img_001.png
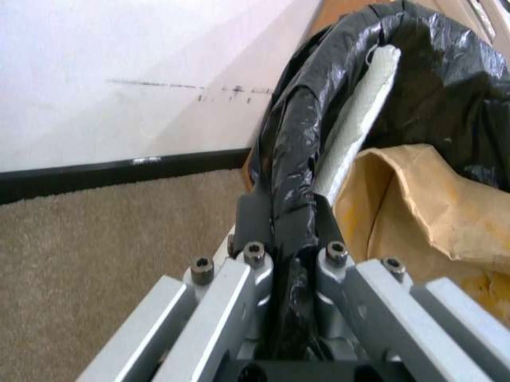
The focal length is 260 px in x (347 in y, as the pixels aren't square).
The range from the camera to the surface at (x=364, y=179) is 19 centimeters.
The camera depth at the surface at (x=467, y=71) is 16 centimeters.
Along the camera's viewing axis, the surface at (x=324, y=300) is 9 centimeters out.
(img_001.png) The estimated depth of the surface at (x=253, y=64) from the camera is 50 centimeters.
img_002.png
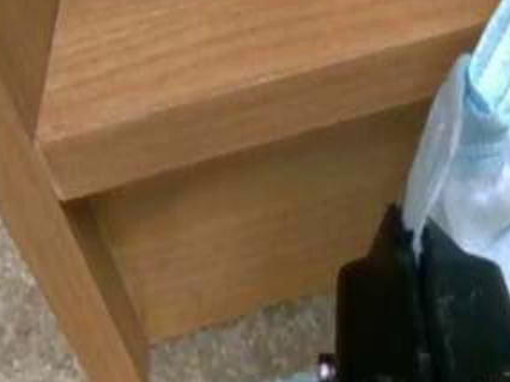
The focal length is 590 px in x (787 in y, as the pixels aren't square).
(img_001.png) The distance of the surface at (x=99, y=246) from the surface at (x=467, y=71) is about 53 centimeters.
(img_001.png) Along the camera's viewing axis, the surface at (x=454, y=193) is 19 centimeters out.
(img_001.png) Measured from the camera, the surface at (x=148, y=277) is 49 centimeters away.
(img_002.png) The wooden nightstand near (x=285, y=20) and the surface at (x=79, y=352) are 9 centimeters apart.
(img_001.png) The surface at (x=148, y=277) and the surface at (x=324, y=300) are 46 centimeters apart.
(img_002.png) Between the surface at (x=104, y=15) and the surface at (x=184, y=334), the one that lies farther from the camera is the surface at (x=184, y=334).
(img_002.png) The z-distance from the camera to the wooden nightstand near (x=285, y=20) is 14 centimeters.
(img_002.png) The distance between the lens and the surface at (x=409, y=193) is 13 centimeters.
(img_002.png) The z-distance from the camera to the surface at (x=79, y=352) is 16 centimeters.
